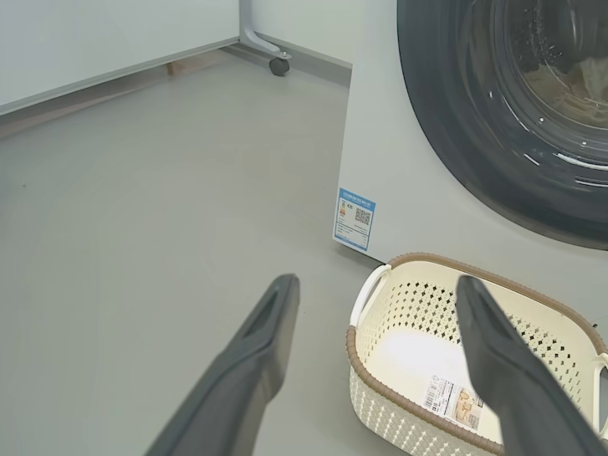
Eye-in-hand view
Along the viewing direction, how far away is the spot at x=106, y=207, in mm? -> I'd say 827 millimetres.
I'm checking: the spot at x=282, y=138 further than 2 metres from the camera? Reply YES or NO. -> NO
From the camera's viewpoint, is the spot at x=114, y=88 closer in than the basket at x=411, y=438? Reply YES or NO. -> NO
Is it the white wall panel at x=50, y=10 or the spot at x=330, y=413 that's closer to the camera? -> The closer one is the spot at x=330, y=413.
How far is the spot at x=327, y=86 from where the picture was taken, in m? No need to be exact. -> The depth is 1.33 metres.
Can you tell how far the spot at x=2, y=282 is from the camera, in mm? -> Maybe 689 millimetres.
